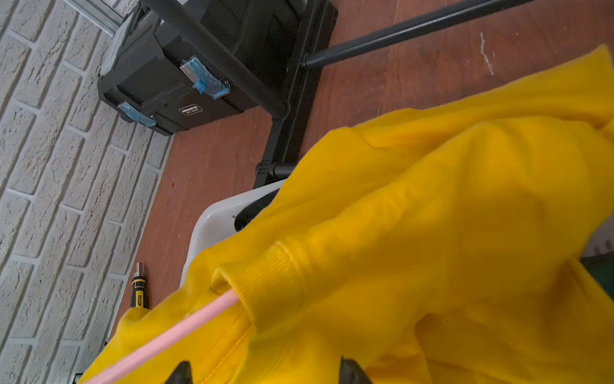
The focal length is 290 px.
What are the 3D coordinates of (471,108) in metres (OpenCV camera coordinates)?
(0.090, -0.043, 0.182)

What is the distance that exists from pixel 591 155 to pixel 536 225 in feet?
0.106

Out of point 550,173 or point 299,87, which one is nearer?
point 550,173

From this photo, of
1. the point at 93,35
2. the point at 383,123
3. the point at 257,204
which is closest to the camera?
the point at 383,123

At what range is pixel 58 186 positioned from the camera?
1.858ft

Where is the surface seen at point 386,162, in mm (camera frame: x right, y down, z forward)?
(48, -17, 193)

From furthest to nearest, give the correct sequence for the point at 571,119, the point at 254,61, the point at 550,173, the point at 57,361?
the point at 57,361
the point at 254,61
the point at 571,119
the point at 550,173

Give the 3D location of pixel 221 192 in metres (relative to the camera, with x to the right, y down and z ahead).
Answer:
(-0.150, 0.001, 0.495)

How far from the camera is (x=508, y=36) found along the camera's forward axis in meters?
0.314

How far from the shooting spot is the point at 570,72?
0.568 ft

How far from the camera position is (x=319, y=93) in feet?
1.430

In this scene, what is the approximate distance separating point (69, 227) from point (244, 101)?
0.472 meters

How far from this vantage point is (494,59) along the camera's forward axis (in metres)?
0.312

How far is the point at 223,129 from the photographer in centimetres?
56.5

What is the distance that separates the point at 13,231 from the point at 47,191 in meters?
0.093

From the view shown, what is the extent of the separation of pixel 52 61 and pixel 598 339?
84.8 centimetres

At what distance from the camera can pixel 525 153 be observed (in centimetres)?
13.5

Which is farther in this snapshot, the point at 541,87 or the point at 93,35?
the point at 93,35

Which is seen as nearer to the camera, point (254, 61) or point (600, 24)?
point (600, 24)

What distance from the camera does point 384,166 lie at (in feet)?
0.630

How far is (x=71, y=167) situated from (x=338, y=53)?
598 millimetres

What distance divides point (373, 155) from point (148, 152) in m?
0.703

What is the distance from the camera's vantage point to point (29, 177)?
1.729 feet
